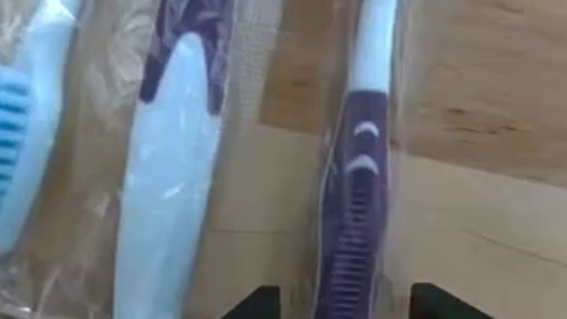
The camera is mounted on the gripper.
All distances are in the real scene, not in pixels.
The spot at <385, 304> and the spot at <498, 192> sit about 0.029 meters from each other.
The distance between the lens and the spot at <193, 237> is 0.093 meters.
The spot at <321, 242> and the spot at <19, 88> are 0.053 meters apart.
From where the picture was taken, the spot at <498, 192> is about 0.101 meters away.
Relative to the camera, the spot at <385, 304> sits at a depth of 0.101 meters.
